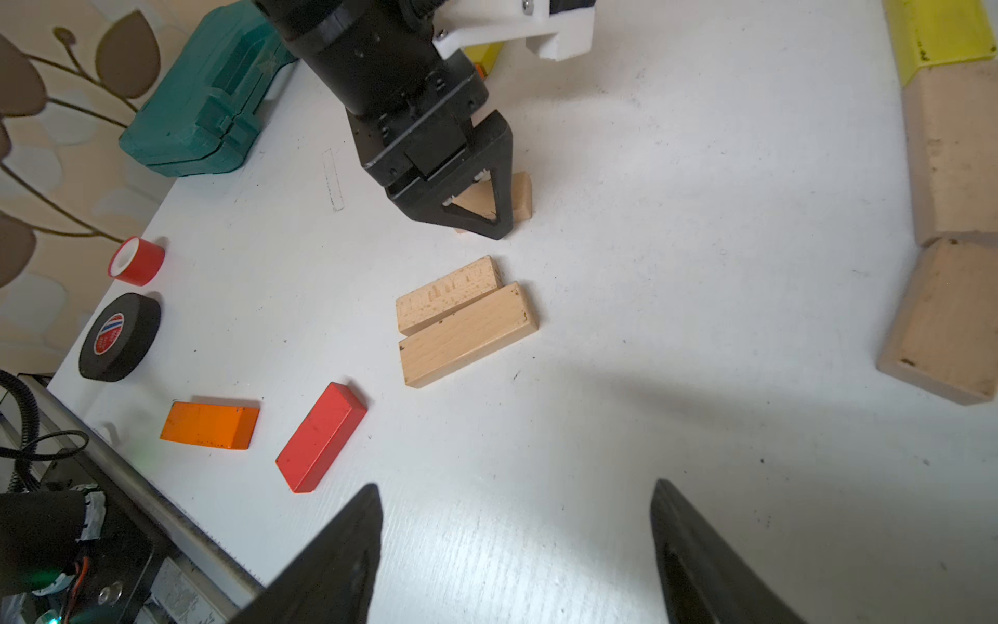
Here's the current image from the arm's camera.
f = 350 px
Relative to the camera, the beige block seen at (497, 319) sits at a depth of 0.218 m.
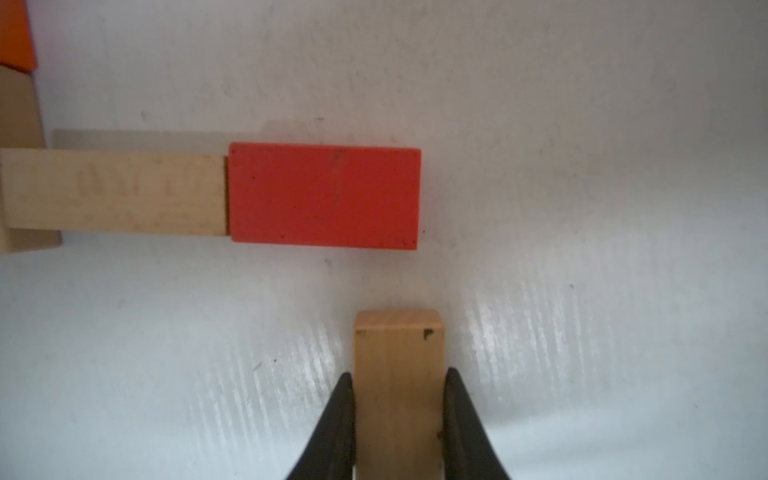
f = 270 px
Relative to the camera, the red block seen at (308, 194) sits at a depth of 0.089 m.
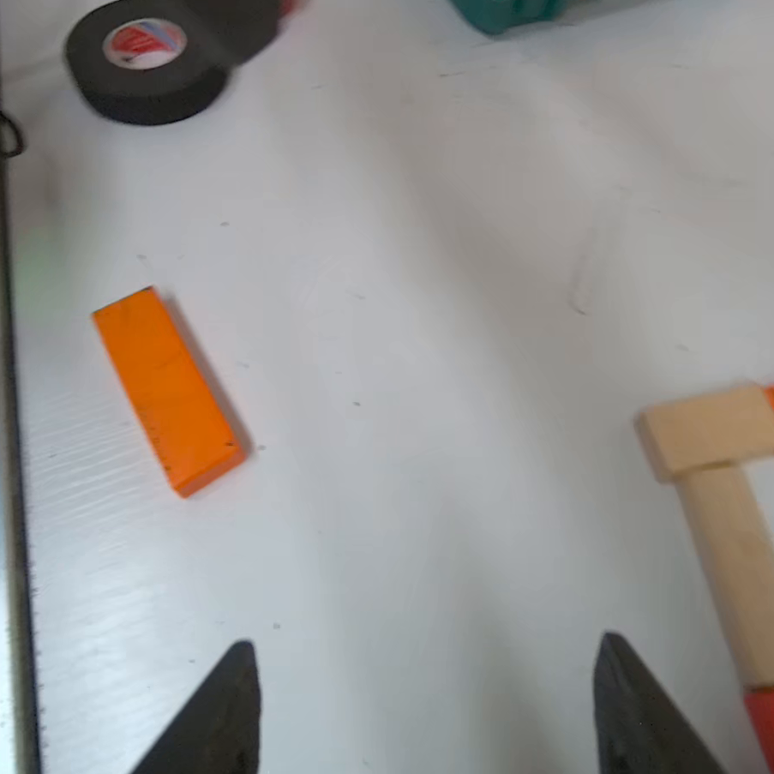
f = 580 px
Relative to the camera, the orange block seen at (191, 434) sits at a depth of 0.240 m.
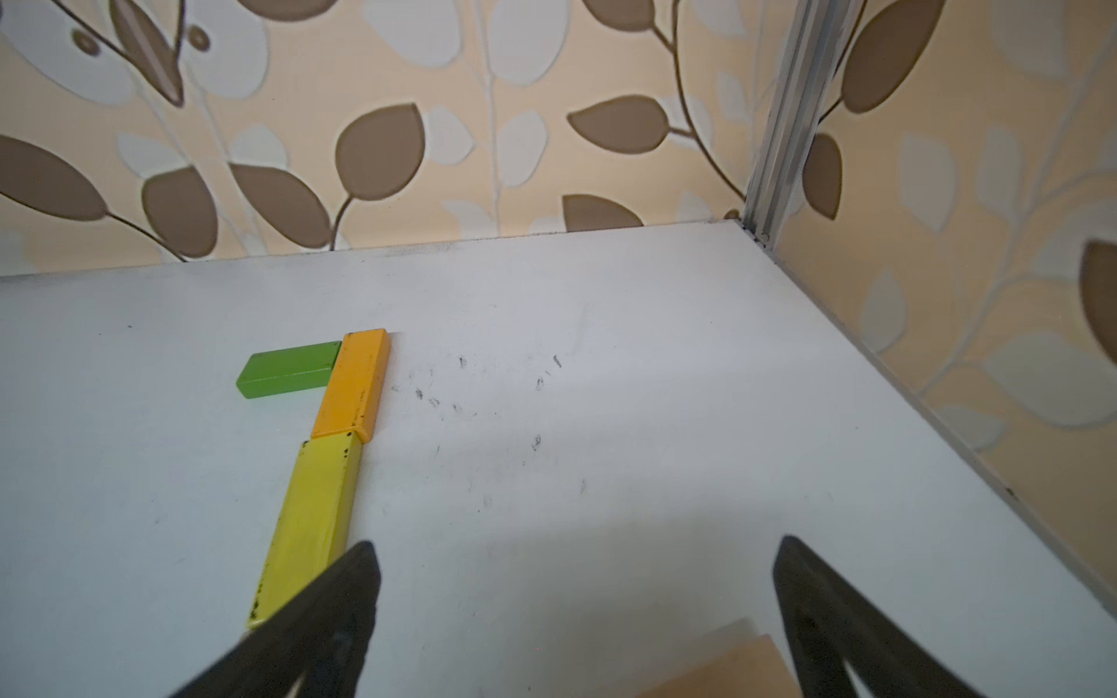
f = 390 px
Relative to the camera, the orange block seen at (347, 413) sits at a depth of 0.241 m.
